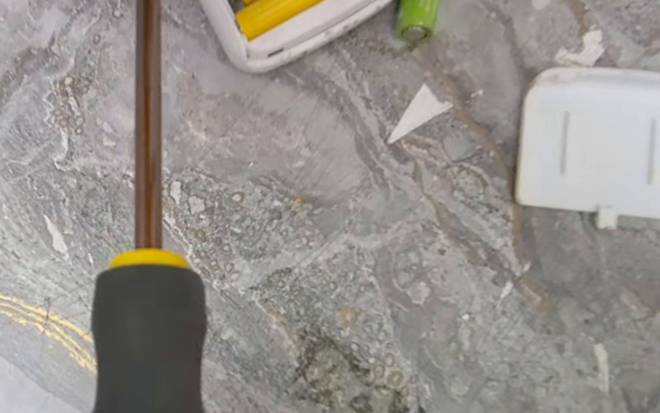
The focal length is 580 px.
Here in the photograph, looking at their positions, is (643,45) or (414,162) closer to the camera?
(414,162)

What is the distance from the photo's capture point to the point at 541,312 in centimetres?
18.7

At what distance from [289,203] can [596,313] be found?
3.53 inches

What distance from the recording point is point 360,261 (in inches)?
6.99

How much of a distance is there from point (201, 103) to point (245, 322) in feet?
0.21

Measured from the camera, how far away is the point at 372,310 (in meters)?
0.18

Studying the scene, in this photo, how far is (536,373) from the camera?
18.4cm

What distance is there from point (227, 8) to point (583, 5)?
0.343 feet

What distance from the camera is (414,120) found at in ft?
0.62

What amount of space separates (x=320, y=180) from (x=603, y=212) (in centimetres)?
7.7

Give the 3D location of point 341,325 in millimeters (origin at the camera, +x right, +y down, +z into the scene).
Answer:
(2, 32, 173)

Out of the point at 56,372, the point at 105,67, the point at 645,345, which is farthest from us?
the point at 645,345

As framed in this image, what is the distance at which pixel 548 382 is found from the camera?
0.603 ft

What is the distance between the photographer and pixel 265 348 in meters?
0.17

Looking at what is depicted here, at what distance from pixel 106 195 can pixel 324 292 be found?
0.07 m

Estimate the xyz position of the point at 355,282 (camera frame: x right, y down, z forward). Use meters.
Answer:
(0.006, 0.021, 0.176)

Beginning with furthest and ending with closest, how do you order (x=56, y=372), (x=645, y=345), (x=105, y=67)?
(x=645, y=345) > (x=105, y=67) > (x=56, y=372)

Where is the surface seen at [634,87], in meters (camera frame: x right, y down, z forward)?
(0.078, -0.028, 0.197)

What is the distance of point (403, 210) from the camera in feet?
0.60

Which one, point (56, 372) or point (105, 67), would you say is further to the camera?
point (105, 67)

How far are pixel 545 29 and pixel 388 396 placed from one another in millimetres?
110

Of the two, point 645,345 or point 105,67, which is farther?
point 645,345

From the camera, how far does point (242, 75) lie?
0.18 m
